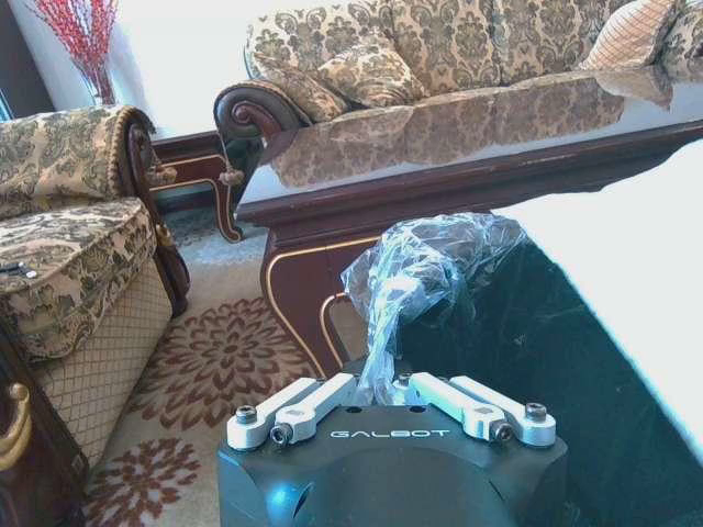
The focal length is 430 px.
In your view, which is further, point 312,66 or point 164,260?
point 312,66

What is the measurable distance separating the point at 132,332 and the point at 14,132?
0.638 m

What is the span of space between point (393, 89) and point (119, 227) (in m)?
1.406

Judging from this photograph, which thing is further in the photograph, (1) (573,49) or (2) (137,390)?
(1) (573,49)

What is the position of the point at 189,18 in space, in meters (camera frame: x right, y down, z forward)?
(-0.852, -1.317, 2.235)

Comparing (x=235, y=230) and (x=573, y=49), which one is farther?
(x=573, y=49)

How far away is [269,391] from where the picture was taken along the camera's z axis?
101.1 centimetres

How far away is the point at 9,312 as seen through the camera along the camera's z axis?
2.190ft

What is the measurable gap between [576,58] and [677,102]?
5.332 ft

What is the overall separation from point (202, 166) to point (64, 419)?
1.239 m

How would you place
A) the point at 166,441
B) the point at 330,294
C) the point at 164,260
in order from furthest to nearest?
the point at 164,260 > the point at 166,441 > the point at 330,294

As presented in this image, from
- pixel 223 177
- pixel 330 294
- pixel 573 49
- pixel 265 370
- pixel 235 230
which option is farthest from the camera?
pixel 573 49

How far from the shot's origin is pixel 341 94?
1.966 m

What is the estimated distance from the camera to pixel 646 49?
1.807 m

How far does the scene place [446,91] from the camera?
2.175 m

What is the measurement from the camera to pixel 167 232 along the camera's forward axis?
4.439 ft

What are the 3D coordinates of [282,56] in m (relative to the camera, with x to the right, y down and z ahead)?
(-0.337, -1.032, 2.074)

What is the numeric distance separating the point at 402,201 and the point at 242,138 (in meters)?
1.218

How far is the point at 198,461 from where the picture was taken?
0.855 m

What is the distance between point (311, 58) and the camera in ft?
6.851

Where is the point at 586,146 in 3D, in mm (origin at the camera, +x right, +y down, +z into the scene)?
(355, -188, 652)

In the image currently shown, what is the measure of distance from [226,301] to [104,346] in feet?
1.799

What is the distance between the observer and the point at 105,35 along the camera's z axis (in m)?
2.148
